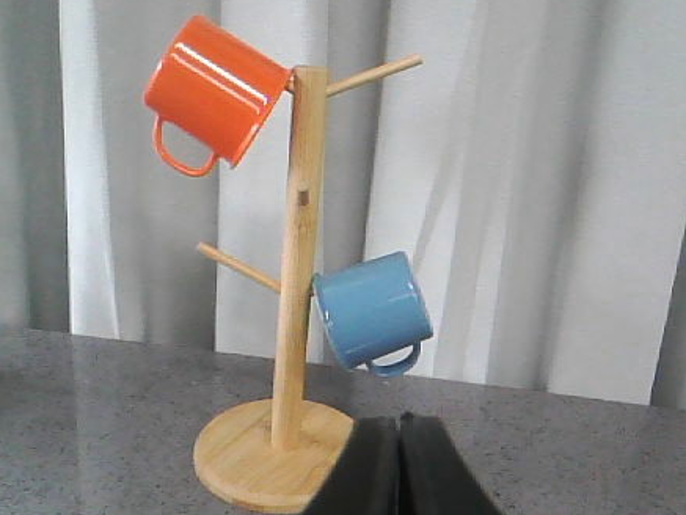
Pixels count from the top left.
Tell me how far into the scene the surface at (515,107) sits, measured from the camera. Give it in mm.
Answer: 628 mm
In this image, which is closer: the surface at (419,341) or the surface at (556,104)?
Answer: the surface at (419,341)
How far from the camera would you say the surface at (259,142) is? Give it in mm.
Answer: 656 mm
